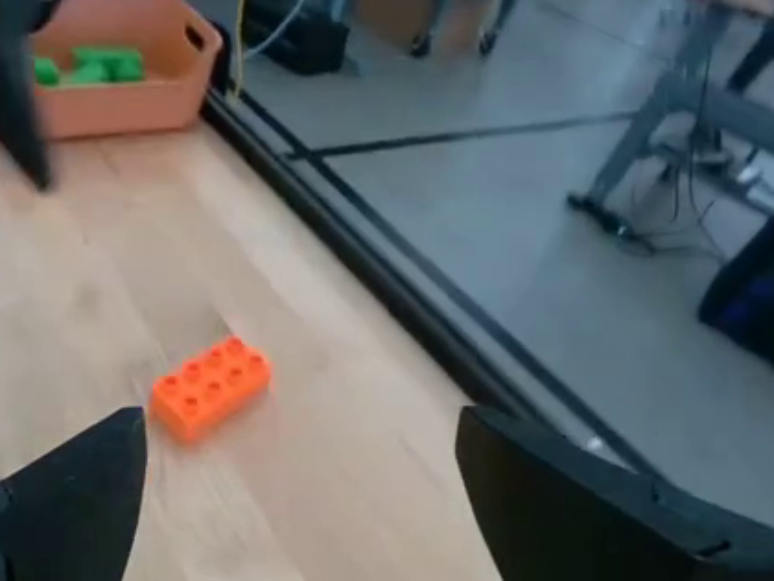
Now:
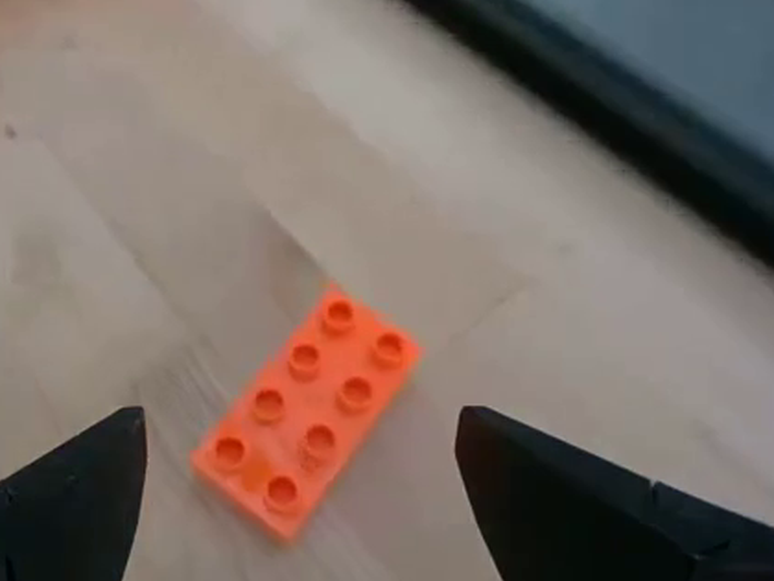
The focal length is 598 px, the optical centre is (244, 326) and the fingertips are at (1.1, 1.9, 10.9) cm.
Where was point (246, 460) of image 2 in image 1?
[177, 386]
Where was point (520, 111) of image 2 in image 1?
[334, 268]
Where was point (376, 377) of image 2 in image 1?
[247, 370]
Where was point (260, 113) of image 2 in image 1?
[219, 258]
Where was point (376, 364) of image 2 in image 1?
[248, 365]
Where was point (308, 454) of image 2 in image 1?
[207, 392]
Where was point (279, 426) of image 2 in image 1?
[196, 379]
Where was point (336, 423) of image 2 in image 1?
[223, 384]
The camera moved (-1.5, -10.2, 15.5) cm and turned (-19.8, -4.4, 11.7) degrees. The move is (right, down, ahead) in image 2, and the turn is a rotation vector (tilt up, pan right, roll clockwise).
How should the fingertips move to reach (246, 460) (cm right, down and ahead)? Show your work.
Match in image 1: (177, 386)
Lens distortion: small
With the camera's turn undone = (177, 386) rotated by (19.8, 4.4, -11.7) degrees = (215, 186)
Shift in y = 186 - 460 = -274 px
Pixels from centre = 186 - 326 = -140 px
Depth = (focal length * move down - pixels from centre * move ahead) / shift = (598 * (-10.2) - (-140) * 15.5) / (-274) = (-6099.6 - (-2170)) / (-274) = -3929.6 / (-274) = 14.3 cm
Right of the camera = (x - centre x) * depth / focal length = (246 - 244) * 14.3 / 598 = 0.0 cm
Down from the camera = (y - centre y) * depth / focal length = (460 - 326) * 14.3 / 598 = 3.2 cm
From the fingertips = (right, down, depth) - fingertips = (0.0, 3.2, 14.3) - (1.1, 1.9, 10.9) = (-1.1, 1.3, 3.4) cm
Would closing now pinch that exact spot? no
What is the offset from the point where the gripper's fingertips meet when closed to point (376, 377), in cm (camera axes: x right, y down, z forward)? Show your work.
Match in image 1: (247, 370)
Lens distortion: small
With the camera's turn undone = (247, 370) rotated by (19.8, 4.4, -11.7) degrees = (282, 154)
Shift in y = 154 - 377 = -223 px
Pixels from centre = 154 - 326 = -172 px
Depth = (focal length * move down - pixels from centre * move ahead) / shift = (598 * (-10.2) - (-172) * 15.5) / (-223) = (-6099.6 - (-2666)) / (-223) = -3433.6 / (-223) = 15.4 cm
Right of the camera = (x - centre x) * depth / focal length = (376 - 244) * 15.4 / 598 = 3.4 cm
Down from the camera = (y - centre y) * depth / focal length = (377 - 326) * 15.4 / 598 = 1.3 cm
From the fingertips = (right, down, depth) - fingertips = (3.4, 1.3, 15.4) - (1.1, 1.9, 10.9) = (2.3, -0.6, 4.5) cm
Would closing now pinch that exact spot? no
